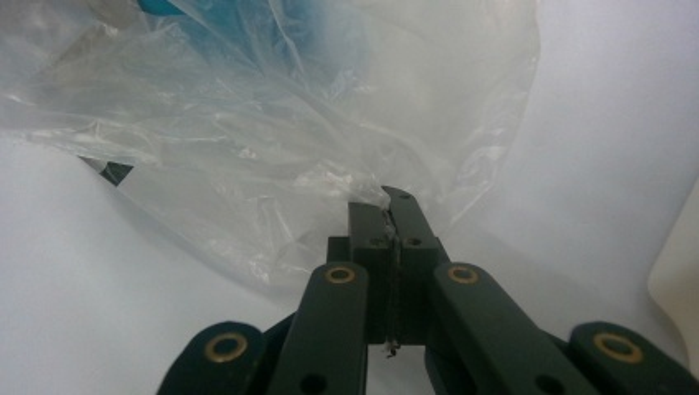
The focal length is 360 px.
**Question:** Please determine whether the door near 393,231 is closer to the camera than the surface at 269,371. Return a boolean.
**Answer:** No door in view.

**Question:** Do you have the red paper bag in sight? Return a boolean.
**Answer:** False

**Question:** Is the separation between the surface at 520,89 and the camera under 28cm? Return a boolean.
**Answer:** True

**Question:** Give me the range from the camera to the crumpled bag near 248,124.
**Answer:** 13.0cm.

**Question:** How far is the surface at 315,221 from me, looking through this camera?
**Answer:** 10.1cm.

